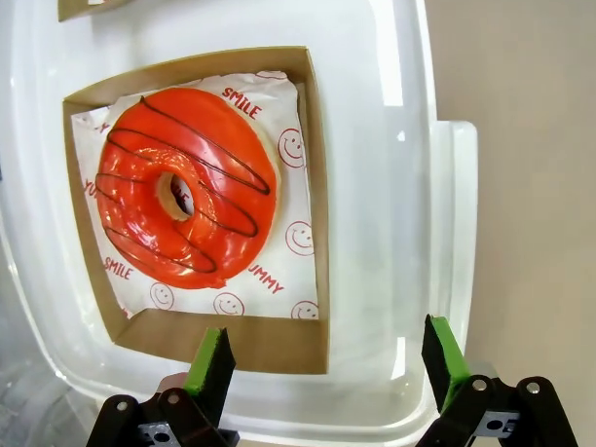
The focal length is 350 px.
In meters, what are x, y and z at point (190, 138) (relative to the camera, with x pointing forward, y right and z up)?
(0.132, -0.042, 0.033)

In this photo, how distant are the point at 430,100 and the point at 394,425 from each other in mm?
171

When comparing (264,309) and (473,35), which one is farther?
(264,309)

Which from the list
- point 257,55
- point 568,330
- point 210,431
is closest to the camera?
point 210,431

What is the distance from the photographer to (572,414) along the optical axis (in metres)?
0.173

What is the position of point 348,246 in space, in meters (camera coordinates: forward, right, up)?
(0.169, 0.024, -0.011)

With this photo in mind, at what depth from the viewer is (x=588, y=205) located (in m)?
0.139

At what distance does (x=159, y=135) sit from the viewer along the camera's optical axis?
13.3cm

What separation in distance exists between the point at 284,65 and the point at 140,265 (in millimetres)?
112

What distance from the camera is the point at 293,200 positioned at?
165 millimetres

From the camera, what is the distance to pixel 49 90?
18.4cm

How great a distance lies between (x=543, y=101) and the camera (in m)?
0.132

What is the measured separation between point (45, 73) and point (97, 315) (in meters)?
0.178

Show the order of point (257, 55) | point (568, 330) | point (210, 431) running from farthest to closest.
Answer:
point (568, 330), point (257, 55), point (210, 431)

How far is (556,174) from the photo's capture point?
0.140 m

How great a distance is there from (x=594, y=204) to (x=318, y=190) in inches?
5.77

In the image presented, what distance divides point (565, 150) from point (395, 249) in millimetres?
101

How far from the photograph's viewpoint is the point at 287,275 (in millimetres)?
179

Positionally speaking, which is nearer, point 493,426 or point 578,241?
point 493,426

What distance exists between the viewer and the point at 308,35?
145 mm

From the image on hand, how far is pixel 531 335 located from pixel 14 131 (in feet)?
1.217

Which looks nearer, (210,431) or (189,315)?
(210,431)

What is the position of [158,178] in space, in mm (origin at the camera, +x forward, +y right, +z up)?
(148, -62, 20)
